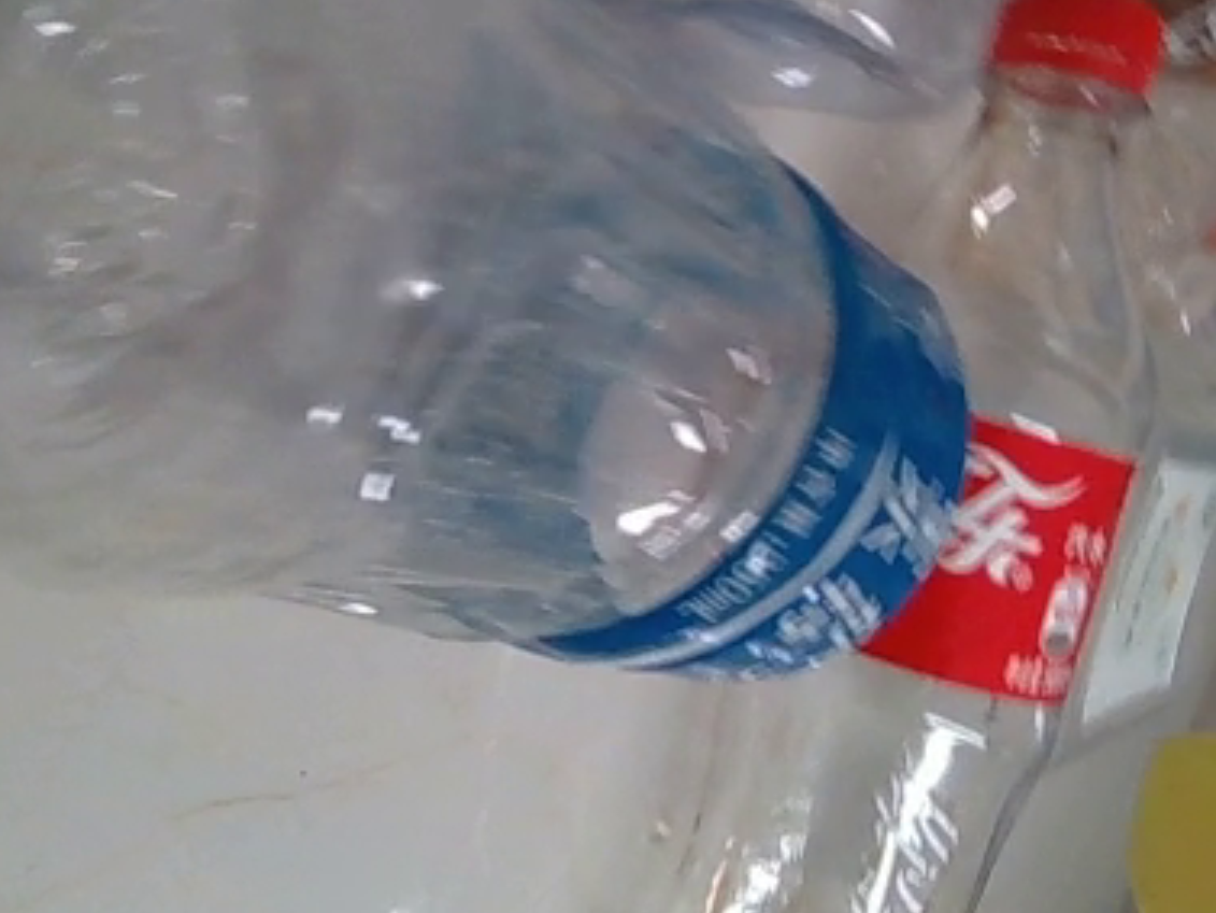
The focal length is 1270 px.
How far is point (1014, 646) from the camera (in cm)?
21.4
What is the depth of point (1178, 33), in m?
0.254
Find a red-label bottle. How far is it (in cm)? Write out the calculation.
Location: (1027, 556)
Edge pixels: (960, 685), (1044, 431)
Size in the image = sqrt((1044 - 960)^2 + (685 - 431)^2) = 268 px
True size: about 4.5 cm
Distance = focal length * true size / size in the image = 1270 * 4.5 / 268 = 21.3 cm
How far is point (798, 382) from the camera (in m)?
0.129
